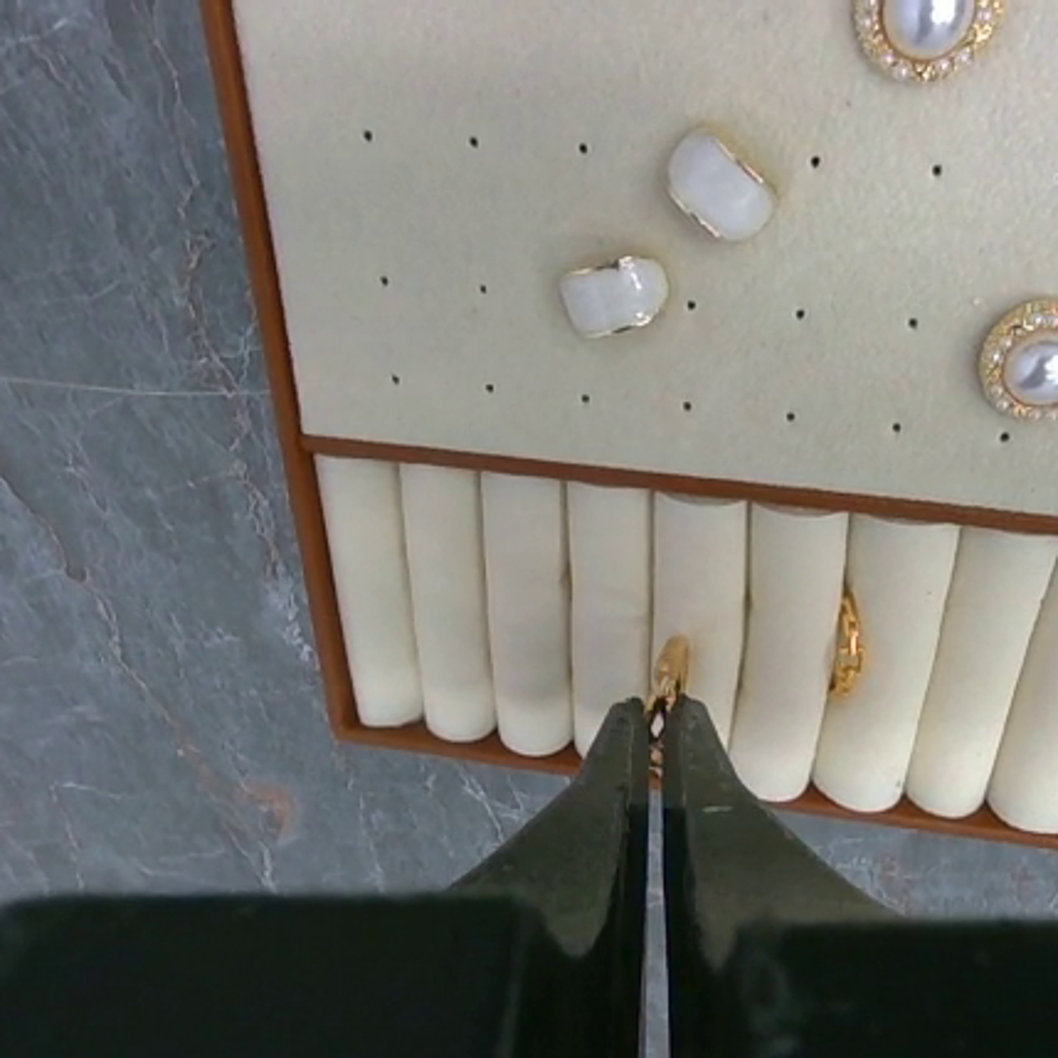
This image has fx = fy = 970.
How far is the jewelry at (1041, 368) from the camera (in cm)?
12.5
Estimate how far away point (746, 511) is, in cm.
14.4
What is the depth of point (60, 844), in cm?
25.7
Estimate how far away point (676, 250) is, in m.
0.12
